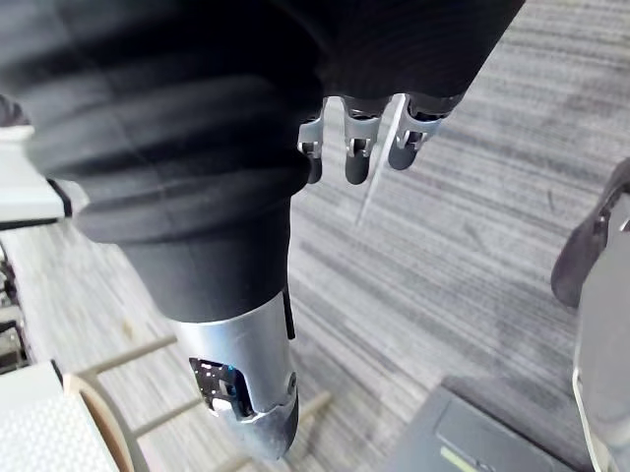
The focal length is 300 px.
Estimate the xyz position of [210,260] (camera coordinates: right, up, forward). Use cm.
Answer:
(-1.8, -0.2, 5.5)

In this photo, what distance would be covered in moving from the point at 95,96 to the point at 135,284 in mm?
1692

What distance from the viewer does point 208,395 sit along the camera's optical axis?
0.07m

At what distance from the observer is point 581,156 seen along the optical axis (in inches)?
14.54

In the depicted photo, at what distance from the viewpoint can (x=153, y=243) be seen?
5.3 centimetres

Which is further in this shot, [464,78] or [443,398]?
[443,398]

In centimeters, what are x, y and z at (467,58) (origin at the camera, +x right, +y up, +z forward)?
(4.2, 4.9, 7.8)

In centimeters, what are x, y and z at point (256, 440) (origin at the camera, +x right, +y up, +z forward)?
(-1.3, -5.0, 7.6)

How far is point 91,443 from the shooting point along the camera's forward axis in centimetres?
48.0

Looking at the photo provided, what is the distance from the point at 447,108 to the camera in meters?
0.11

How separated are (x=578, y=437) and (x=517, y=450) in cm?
8.8

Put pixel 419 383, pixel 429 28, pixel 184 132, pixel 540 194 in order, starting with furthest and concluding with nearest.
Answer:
pixel 419 383 > pixel 540 194 > pixel 429 28 > pixel 184 132

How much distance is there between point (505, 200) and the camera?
42.9 cm

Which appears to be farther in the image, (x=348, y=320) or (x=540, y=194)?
(x=348, y=320)

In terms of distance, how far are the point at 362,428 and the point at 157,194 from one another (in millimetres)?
763

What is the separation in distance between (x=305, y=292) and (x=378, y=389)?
0.26 m

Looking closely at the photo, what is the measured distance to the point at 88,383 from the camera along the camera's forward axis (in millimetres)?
566

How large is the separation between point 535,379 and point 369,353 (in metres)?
0.28

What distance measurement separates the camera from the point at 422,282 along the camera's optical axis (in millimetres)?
529

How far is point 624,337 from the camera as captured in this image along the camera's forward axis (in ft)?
0.60

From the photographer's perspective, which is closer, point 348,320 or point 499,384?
point 499,384

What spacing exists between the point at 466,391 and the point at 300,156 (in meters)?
0.59

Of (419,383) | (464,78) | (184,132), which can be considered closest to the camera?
(184,132)
